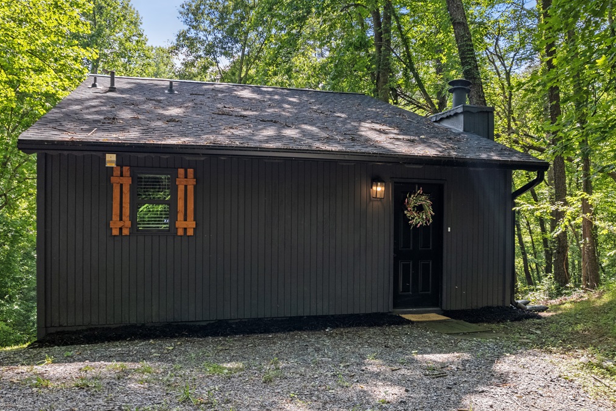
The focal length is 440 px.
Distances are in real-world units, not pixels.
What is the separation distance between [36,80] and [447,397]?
33.1 feet

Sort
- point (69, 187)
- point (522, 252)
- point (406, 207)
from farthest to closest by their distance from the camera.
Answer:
point (522, 252)
point (406, 207)
point (69, 187)

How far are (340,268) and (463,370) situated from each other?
8.13 feet

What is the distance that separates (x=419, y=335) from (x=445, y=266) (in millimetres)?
1567

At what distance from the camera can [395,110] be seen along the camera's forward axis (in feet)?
27.6

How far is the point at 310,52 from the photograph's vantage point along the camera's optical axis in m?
14.4

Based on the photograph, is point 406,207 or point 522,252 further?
point 522,252

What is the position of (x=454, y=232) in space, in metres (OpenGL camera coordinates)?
(2.20, -0.40, -6.54)

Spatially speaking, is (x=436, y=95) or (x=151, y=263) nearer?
(x=151, y=263)

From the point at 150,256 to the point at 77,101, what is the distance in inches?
98.9

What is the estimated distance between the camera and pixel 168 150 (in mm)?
4846

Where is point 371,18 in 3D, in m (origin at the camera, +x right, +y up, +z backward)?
(2.00, 5.83, -13.76)

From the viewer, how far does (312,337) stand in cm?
512

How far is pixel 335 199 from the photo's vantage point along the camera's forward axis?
6129 mm

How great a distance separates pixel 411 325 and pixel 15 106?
10.6m

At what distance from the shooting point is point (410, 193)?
654 centimetres

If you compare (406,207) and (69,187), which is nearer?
(69,187)

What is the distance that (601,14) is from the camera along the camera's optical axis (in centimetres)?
532

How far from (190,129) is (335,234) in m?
2.36

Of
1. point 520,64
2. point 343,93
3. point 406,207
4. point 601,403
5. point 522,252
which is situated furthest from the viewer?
point 522,252

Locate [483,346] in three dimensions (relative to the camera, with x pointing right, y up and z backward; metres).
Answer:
(1.94, -1.56, -4.79)

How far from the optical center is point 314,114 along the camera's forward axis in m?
7.20

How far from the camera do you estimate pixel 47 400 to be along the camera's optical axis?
9.75 ft
